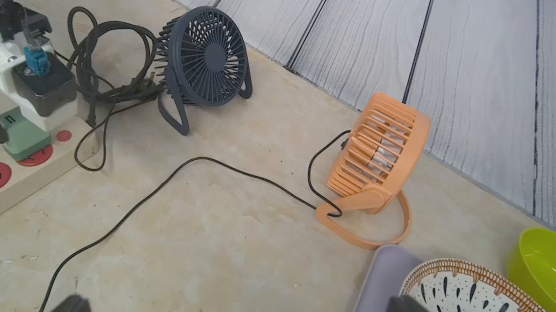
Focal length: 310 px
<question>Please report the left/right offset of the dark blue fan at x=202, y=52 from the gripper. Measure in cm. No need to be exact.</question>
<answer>left 5</answer>
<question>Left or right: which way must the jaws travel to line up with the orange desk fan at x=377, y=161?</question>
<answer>right</answer>
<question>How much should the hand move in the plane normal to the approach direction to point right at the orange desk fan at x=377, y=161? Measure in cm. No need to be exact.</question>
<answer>right 14, down 9</answer>
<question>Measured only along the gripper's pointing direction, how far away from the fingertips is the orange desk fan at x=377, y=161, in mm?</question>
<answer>215</answer>
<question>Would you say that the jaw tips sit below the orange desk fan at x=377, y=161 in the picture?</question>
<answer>yes</answer>
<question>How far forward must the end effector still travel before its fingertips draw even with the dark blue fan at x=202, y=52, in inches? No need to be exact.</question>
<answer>14</answer>
